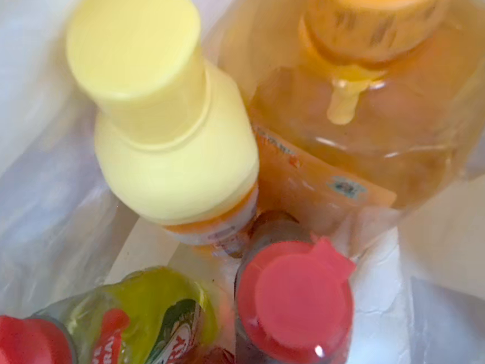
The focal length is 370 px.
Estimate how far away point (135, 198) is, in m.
0.113
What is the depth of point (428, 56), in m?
0.104
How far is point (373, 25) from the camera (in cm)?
8.8
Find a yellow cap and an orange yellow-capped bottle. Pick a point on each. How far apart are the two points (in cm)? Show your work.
Yellow cap: pixel (136, 61), depth ≈ 7.6 cm
Orange yellow-capped bottle: pixel (173, 135), depth ≈ 9.6 cm
Gap in the image plane ≈ 1.2 cm
Depth gap = 9.6 - 7.6 = 2.0 cm
Distance = √(gap in the image plane² + depth gap²) = √(1.2² + 2.0²) = 2.3 cm
